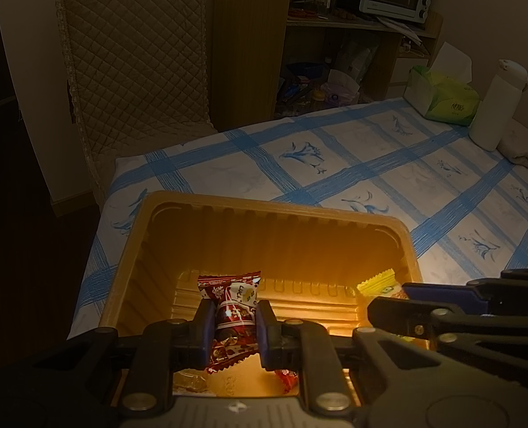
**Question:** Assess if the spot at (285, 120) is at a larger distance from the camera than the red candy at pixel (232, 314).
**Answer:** yes

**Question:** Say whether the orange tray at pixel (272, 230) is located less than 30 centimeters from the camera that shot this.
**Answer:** yes

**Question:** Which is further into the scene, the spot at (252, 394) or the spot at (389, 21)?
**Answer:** the spot at (389, 21)

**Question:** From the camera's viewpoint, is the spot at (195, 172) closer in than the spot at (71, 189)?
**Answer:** yes

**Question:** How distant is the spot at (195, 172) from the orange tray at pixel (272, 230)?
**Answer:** 15.4 centimeters

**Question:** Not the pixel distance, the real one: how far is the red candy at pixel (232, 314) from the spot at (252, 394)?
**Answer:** 10.5 centimeters

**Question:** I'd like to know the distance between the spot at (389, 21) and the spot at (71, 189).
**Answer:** 144.5 centimeters

